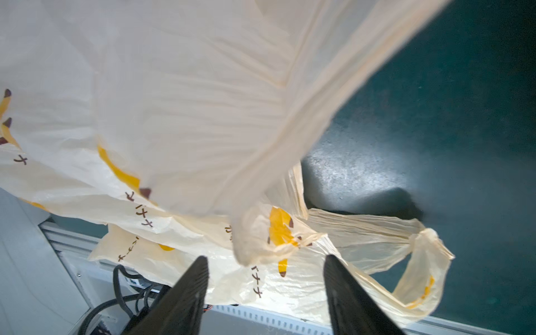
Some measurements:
**gripper axis vs the plastic bag located at (281,287): inside 4.2 centimeters? True or false?**
False.

**How far in front of the end effector tip, along its axis, is the plastic bag located at (281,287)?**
5 centimeters.

